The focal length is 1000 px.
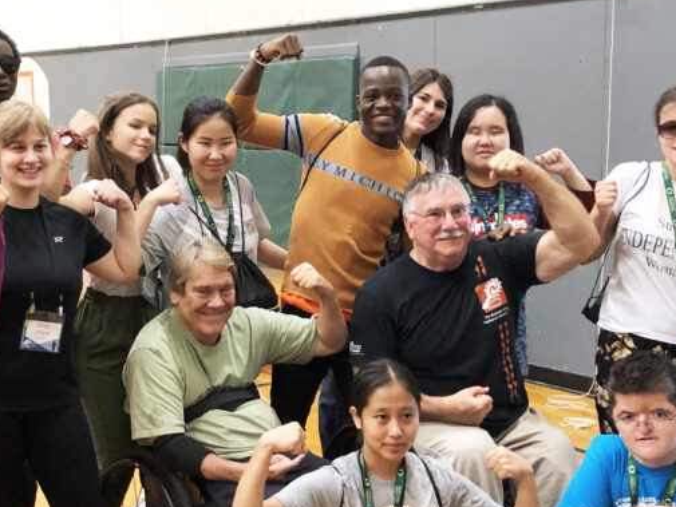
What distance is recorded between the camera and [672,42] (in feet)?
16.5

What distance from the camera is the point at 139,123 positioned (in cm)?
277

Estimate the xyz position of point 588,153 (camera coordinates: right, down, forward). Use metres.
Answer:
(1.30, -0.52, 5.42)

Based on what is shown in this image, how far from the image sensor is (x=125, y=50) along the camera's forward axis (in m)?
9.11

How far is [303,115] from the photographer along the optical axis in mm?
3209

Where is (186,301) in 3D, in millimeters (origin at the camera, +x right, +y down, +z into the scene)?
(-398, 127, 2605)

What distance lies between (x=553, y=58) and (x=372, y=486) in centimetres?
378

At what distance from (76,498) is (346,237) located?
1.11 meters

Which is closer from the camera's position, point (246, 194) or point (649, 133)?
point (246, 194)

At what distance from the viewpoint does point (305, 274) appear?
2633 mm

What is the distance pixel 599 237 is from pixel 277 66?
4.90m

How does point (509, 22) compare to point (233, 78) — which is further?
point (233, 78)

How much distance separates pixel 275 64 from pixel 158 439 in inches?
209

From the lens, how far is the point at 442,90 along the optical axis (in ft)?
10.4

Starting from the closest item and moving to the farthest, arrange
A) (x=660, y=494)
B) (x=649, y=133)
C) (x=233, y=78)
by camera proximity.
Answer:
(x=660, y=494), (x=649, y=133), (x=233, y=78)

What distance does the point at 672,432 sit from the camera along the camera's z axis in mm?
2269

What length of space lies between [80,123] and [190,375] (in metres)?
0.78

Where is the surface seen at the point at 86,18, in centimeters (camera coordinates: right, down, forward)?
(-248, -233, 970)

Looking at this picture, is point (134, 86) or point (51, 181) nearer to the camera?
point (51, 181)

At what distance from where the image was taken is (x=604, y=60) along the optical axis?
17.3ft

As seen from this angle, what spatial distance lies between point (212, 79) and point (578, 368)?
12.7 ft

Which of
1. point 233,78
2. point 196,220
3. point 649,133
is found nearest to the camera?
point 196,220

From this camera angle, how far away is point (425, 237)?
2.67m
